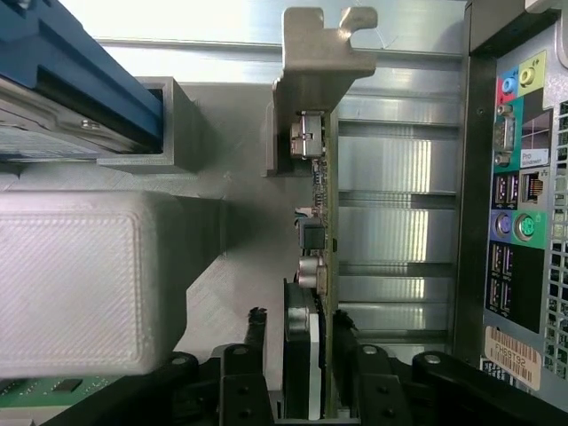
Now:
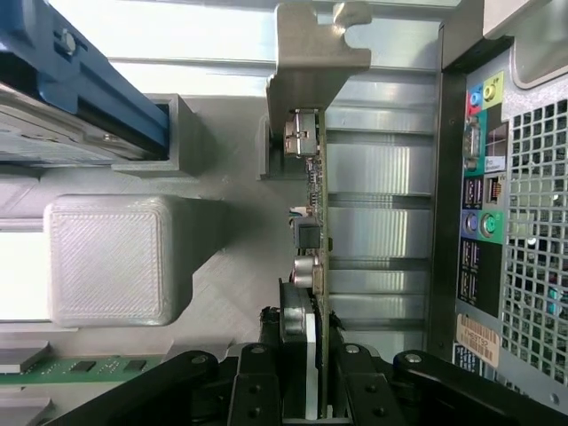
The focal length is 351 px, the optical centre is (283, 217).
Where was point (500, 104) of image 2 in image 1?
[541, 89]
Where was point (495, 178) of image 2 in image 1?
[534, 174]
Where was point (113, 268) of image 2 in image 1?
[72, 295]
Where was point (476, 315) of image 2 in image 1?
[509, 329]
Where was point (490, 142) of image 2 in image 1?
[528, 133]
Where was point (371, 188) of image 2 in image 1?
[387, 186]
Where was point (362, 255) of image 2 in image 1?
[377, 259]
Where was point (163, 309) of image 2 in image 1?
[144, 352]
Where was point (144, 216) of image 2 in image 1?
[116, 220]
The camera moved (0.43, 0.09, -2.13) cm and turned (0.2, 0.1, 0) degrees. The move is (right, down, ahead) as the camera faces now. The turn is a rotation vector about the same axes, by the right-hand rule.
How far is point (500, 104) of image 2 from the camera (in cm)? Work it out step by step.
In image 1: (541, 89)
Lens distortion: small
Corrected for the turn = (541, 89) rotated by (-0.2, -0.1, 0) degrees = (540, 91)
Shift in x = 540 - 500 = 40 px
Pixels from centre = 540 - 283 = 257 px
Depth = (focal length · move right - pixels from centre · move ahead) / shift = (351 · 0.43 - 257 · (-2.13)) / 40 = (150.93 - (-547.41)) / 40 = 698.34 / 40 = 17.5 cm
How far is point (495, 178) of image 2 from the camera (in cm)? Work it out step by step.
In image 1: (534, 174)
Lens distortion: small
Corrected for the turn = (534, 174) rotated by (-0.2, -0.1, 0) degrees = (533, 175)
Shift in x = 533 - 495 = 38 px
Pixels from centre = 533 - 283 = 250 px
Depth = (focal length · move right - pixels from centre · move ahead) / shift = (351 · 0.43 - 250 · (-2.13)) / 38 = (150.93 - (-532.5)) / 38 = 683.43 / 38 = 18.0 cm
